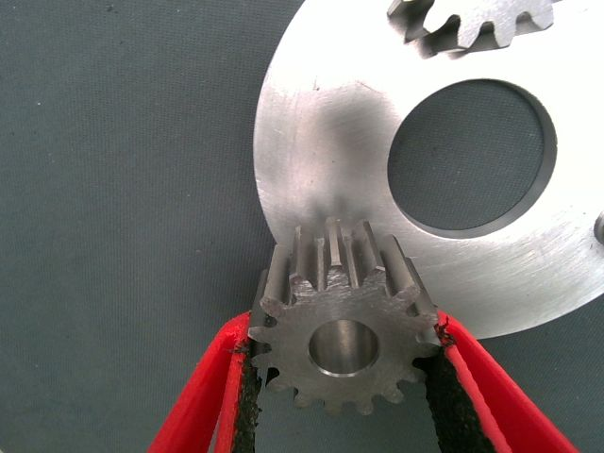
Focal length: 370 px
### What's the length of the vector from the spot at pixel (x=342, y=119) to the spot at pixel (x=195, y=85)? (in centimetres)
4.9 centimetres

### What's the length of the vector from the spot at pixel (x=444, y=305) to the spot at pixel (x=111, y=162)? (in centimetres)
13.1 centimetres

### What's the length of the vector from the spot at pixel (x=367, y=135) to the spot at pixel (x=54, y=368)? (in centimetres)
18.5 centimetres

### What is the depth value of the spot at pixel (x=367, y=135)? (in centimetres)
10.9 centimetres

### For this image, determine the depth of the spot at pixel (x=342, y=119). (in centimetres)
10.8 centimetres

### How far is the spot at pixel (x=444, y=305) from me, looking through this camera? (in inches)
5.1 inches

